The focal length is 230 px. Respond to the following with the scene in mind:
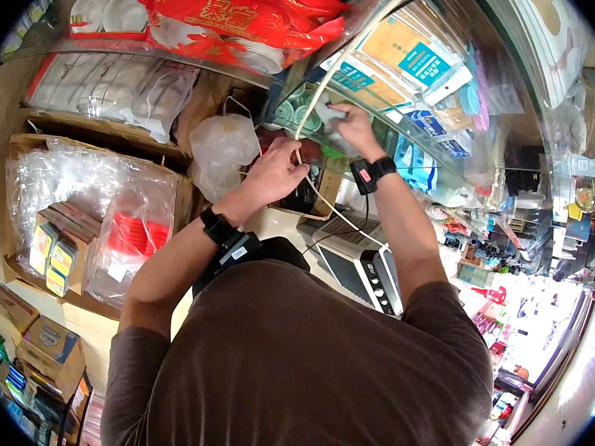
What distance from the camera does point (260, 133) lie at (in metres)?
0.86

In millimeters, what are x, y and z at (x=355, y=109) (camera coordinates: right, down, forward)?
(124, -243, 435)

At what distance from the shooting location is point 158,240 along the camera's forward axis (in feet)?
1.53

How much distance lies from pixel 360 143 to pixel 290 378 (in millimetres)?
436

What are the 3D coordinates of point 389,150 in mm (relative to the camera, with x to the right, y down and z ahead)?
(275, -217, 617)

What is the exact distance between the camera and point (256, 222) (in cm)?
158.6

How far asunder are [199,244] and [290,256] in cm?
56.5

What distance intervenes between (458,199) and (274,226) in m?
1.20

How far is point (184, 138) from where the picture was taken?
1.481 feet

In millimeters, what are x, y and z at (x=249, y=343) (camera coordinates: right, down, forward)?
(-64, 160, 268)

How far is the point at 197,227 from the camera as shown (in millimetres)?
314

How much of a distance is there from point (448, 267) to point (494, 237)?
50.4 centimetres

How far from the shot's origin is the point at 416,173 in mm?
582

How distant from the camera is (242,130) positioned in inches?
21.36

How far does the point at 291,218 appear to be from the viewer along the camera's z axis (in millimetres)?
1589

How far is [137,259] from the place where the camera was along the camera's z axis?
0.43m

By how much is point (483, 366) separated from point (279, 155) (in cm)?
42.2

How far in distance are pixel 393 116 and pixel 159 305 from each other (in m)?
0.46
